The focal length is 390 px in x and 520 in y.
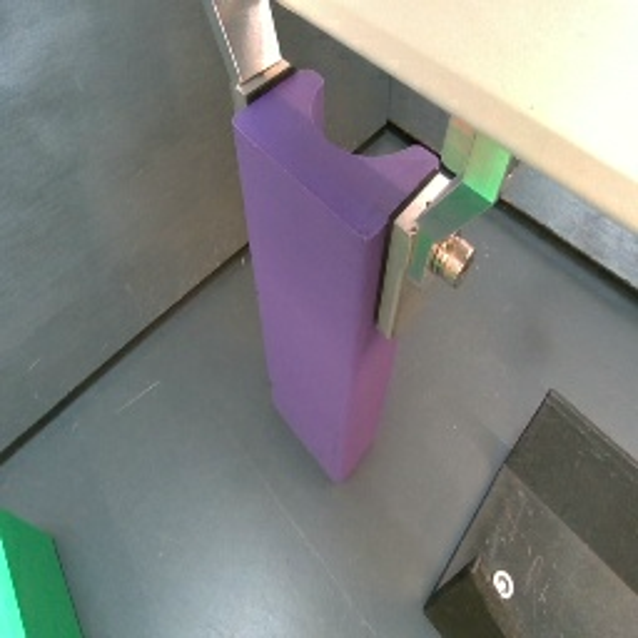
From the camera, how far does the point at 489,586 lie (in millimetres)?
136

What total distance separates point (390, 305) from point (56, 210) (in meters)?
0.217

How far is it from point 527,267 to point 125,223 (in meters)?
0.289

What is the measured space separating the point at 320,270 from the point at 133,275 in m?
0.179

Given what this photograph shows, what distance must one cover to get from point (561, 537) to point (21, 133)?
1.129 feet

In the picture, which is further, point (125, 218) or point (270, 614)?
point (125, 218)

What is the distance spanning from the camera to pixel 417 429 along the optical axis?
0.237m

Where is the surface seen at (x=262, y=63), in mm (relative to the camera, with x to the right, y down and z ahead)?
(-17, -67, 134)

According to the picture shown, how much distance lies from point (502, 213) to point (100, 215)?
0.302 meters

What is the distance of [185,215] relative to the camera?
0.898 feet

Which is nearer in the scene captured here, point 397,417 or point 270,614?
point 270,614

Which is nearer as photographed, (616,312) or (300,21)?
(616,312)

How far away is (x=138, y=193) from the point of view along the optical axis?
0.845 feet

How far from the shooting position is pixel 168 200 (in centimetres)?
26.7

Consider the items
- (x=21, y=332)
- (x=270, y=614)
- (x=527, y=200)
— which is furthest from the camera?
(x=527, y=200)

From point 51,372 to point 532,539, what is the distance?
28.4cm

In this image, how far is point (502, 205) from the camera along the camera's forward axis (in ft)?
1.044

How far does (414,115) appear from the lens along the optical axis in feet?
1.153

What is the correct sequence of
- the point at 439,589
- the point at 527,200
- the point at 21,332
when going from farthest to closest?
the point at 527,200 > the point at 21,332 > the point at 439,589

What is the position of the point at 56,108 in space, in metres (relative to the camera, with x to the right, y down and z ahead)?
(-0.154, -0.095, 0.232)

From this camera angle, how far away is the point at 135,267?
25.9 cm

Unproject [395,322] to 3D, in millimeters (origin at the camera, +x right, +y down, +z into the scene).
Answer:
(27, 1, 128)

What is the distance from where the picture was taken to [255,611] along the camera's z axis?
19.5 cm
